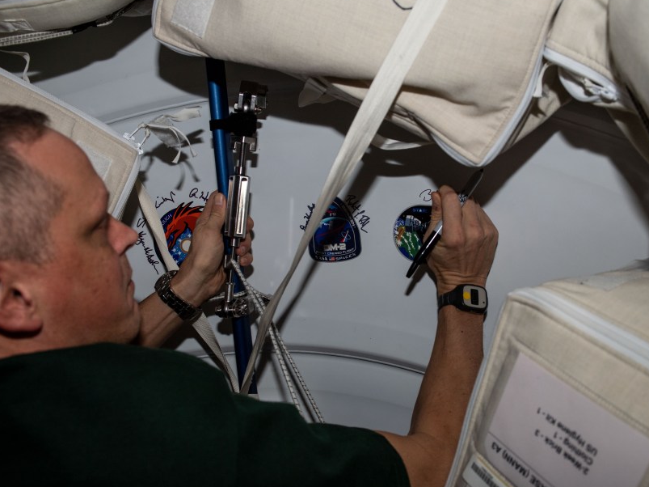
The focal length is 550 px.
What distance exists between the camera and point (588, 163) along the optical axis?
795 mm

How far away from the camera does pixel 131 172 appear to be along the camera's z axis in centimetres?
91

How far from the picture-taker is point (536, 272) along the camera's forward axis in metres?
0.89

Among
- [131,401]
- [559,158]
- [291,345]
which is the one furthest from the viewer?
[291,345]

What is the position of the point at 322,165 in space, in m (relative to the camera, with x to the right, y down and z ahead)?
(0.00, -0.14, 0.99)

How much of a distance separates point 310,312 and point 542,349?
0.60 metres

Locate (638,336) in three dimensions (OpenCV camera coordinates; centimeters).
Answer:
(31, 9, 53)

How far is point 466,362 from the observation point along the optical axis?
850 mm

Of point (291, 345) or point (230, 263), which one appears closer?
point (230, 263)

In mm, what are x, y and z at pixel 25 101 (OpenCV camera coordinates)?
(-474, -225, 897)

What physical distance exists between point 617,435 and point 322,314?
660 mm

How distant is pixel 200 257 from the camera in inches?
38.9

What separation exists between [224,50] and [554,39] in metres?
0.41

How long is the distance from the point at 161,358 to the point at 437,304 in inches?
20.6

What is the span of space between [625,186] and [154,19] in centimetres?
71

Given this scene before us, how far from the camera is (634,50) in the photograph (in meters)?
0.51

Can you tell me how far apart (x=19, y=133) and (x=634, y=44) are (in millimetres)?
669

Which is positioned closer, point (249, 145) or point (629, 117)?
point (629, 117)

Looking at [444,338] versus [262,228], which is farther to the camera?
[262,228]

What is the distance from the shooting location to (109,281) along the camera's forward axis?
2.34 ft

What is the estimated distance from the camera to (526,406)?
59 cm

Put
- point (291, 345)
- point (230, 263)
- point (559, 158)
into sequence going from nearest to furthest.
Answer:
point (559, 158) → point (230, 263) → point (291, 345)

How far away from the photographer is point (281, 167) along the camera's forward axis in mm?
1007
